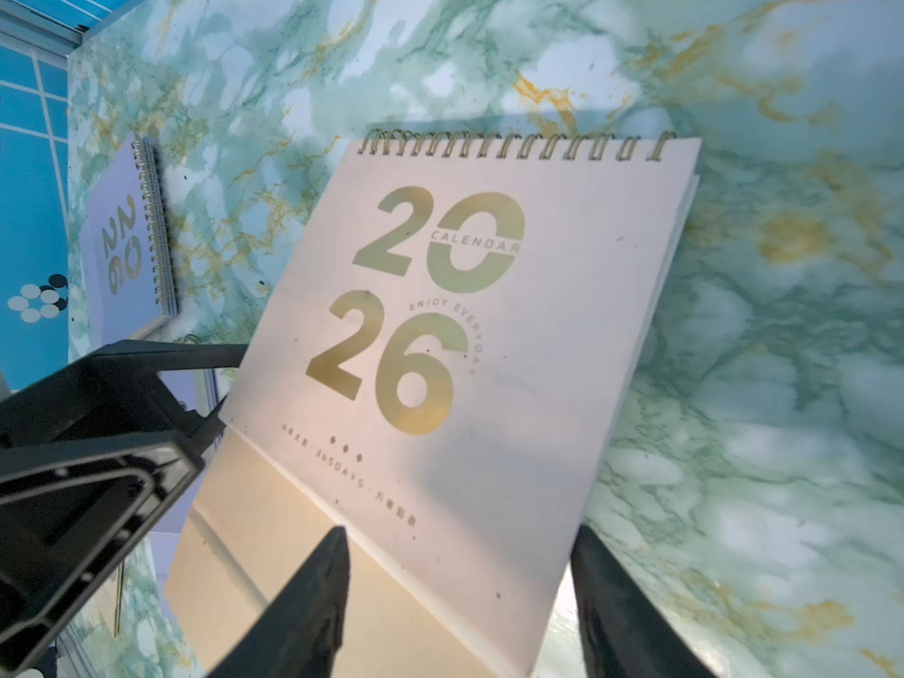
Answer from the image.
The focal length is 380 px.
Question: tool tip to the peach-pink calendar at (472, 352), in tool frame
Answer: right by 0.6 cm, up by 3.2 cm, forward by 3.8 cm

